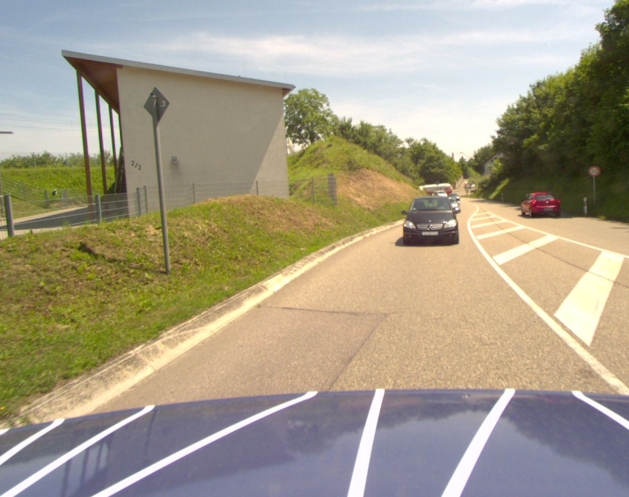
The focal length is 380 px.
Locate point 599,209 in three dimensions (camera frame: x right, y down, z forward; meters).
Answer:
(16.80, -2.12, 20.09)

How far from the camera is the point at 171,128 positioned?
676 inches

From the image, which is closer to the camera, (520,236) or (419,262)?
(419,262)

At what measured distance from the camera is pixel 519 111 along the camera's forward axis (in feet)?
167

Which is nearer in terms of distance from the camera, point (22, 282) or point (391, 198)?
point (22, 282)

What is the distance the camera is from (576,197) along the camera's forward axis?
84.6 feet

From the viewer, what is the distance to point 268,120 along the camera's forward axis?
18.2m

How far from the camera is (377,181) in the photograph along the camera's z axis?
3033 centimetres

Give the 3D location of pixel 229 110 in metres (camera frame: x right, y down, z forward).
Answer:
(-3.74, -6.28, 17.63)

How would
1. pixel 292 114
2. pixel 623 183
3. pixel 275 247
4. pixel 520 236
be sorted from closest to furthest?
pixel 275 247 → pixel 520 236 → pixel 623 183 → pixel 292 114

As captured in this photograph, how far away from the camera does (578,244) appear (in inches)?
452

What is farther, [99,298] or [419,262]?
[419,262]

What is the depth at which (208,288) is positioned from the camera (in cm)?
701

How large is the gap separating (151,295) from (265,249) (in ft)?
12.3

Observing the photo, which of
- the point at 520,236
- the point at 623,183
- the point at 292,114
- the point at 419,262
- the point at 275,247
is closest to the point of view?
the point at 419,262

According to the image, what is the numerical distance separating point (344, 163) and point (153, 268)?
24253 millimetres

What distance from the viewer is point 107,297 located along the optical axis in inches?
247

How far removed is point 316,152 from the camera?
3703cm

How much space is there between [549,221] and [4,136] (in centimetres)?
2929

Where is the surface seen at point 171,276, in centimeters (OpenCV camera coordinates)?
(-235, 43, 719)

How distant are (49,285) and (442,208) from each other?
1188 centimetres

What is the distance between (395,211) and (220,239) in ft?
61.9

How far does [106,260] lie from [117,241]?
2.19 feet
